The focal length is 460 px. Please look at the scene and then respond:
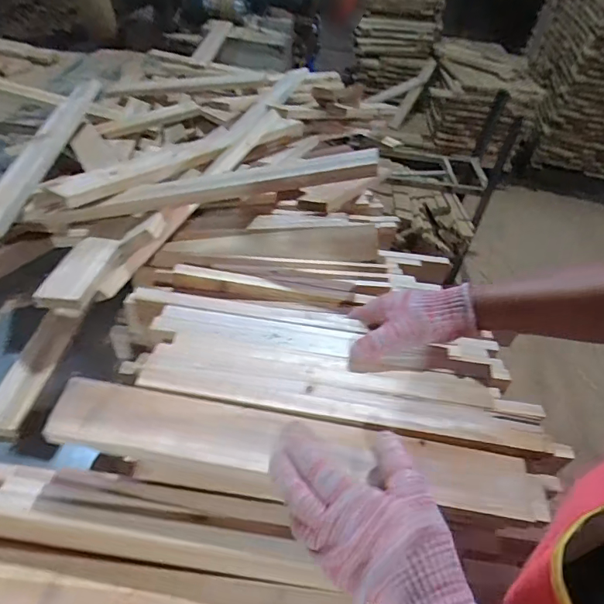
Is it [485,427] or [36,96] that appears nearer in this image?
[485,427]

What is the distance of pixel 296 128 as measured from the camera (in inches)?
43.48

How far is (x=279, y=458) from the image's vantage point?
0.39 m

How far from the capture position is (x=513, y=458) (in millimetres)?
441

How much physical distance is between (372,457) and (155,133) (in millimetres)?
1300

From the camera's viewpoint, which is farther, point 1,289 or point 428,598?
point 1,289

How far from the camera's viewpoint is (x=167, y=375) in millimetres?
467

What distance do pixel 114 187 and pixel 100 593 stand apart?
1.731 feet

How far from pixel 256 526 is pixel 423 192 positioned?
1.87 m

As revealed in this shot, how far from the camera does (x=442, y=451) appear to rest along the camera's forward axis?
0.44 meters

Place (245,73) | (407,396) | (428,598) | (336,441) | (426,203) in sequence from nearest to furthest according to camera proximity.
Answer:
(428,598) → (336,441) → (407,396) → (245,73) → (426,203)

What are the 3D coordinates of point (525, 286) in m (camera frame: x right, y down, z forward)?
(0.232, -0.016, 0.478)

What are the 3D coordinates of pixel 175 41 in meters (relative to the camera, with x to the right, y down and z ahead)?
(-0.650, -1.339, 2.368)

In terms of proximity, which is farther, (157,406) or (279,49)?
(279,49)

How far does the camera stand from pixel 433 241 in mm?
2129

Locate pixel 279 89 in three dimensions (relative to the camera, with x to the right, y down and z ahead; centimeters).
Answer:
(-7.1, -68.3, 148.1)

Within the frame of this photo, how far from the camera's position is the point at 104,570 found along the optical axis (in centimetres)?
43.9

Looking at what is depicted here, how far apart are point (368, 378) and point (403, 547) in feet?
0.61

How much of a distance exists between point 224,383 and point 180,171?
0.47 metres

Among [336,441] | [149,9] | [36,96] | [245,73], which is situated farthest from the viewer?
[149,9]

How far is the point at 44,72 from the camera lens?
195.0 cm

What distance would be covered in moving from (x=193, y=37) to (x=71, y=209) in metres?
2.03

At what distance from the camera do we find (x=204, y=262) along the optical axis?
717 millimetres
